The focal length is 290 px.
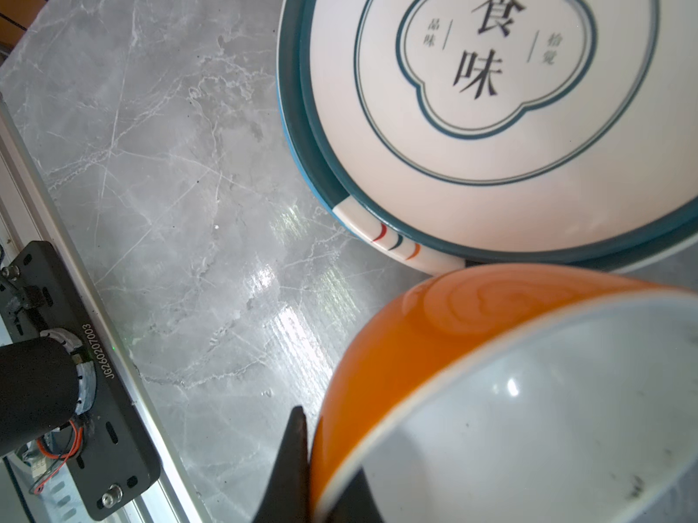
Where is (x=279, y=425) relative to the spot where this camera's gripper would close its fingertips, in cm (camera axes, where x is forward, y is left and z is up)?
(8.9, 3.3, -4.8)

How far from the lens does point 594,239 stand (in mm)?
121

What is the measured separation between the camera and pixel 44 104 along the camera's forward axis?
0.21 metres

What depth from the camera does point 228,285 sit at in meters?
0.19

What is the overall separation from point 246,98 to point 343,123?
8.7 centimetres

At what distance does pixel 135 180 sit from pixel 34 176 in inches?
4.25

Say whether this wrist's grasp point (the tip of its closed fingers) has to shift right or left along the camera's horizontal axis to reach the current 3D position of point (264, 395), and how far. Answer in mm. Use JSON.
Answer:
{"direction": "left", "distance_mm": 44}

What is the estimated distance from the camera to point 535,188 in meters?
0.13

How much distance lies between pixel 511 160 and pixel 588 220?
0.117ft

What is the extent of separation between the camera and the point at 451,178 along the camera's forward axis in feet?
0.45

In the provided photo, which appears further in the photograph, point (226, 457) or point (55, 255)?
point (55, 255)

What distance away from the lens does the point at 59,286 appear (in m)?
0.20

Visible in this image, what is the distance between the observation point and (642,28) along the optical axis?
0.12 m

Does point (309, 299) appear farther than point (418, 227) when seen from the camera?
Yes

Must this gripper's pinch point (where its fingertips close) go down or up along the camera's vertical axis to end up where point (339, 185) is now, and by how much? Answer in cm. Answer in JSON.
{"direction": "up", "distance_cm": 8.1}

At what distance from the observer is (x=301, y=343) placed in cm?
18.0

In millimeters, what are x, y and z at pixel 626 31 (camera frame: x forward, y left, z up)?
(126, -108, 85)

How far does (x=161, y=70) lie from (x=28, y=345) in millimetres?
200

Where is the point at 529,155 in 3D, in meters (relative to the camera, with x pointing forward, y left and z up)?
(0.132, -0.075, 0.042)

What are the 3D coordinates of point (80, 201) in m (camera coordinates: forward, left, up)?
(0.208, 0.212, 0.044)

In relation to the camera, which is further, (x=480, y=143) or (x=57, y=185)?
(x=57, y=185)

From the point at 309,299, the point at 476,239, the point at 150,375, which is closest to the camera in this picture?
the point at 476,239

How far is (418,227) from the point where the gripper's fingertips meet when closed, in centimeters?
8.2

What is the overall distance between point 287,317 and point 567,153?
15.6 cm

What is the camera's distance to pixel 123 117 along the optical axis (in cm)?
19.9

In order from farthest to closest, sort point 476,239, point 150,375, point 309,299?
point 150,375 > point 309,299 > point 476,239

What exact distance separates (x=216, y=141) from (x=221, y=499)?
225mm
